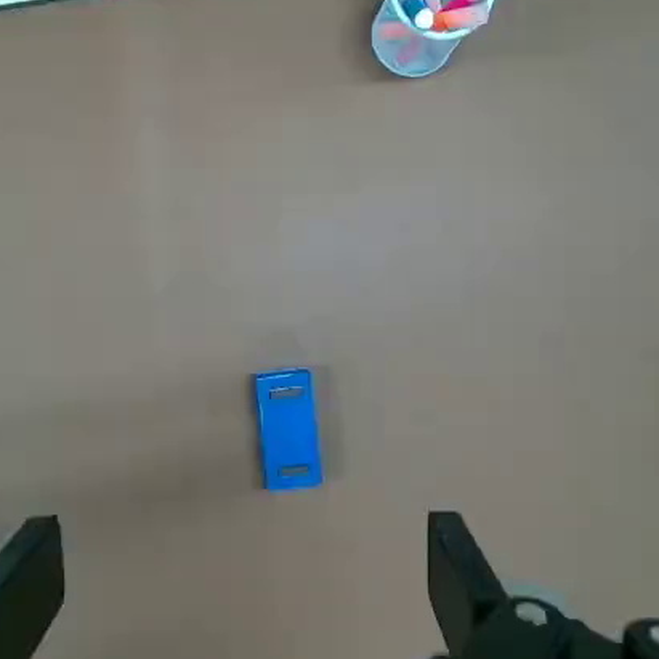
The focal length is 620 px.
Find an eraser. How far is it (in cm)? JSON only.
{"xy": [287, 432], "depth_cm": 57.1}
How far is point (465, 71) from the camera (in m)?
0.612
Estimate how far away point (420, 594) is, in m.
0.603
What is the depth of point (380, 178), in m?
0.609
